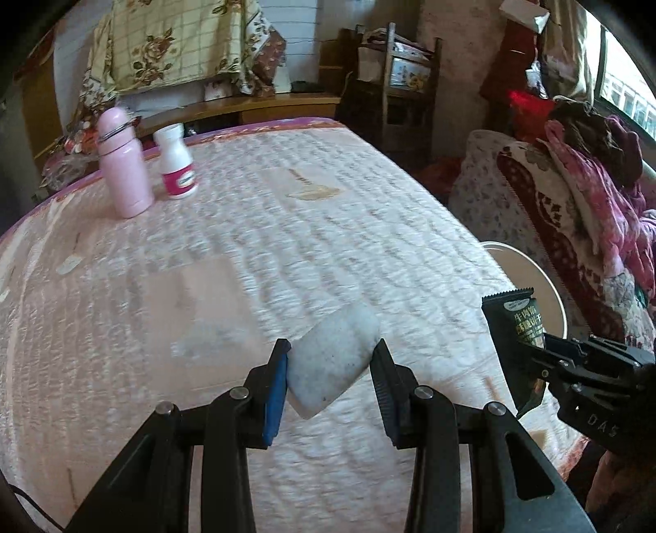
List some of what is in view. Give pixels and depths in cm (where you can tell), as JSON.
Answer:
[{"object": "wooden chair", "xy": [393, 82], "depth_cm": 99.5}, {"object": "pink quilted bed", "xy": [245, 254], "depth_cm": 24.2}, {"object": "blanket-covered seat", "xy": [570, 205]}, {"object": "pink flask", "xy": [123, 164]}, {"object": "white foam block", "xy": [334, 361], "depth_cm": 10.2}, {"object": "pink label", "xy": [179, 180], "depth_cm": 28.7}]

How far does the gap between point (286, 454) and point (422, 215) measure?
0.305 m

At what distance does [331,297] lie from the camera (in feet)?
0.710

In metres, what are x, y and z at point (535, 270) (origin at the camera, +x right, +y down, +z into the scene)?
(0.437, -0.024, 0.395)

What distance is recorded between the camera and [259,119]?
1082 mm

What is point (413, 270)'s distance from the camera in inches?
9.59

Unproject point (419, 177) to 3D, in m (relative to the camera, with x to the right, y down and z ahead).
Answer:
(0.504, -0.573, 1.235)

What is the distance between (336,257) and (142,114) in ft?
5.346

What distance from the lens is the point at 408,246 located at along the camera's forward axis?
0.268 metres

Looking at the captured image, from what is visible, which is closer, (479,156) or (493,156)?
(493,156)

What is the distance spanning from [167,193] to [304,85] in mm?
1383

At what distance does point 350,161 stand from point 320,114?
1.042 m

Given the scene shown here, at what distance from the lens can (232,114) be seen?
1.040m

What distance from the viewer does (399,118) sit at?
1.171 metres

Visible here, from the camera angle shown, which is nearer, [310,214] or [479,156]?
[310,214]

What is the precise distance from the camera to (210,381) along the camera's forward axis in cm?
15.9

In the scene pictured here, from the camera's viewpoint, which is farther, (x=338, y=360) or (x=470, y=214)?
(x=470, y=214)

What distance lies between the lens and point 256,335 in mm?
188
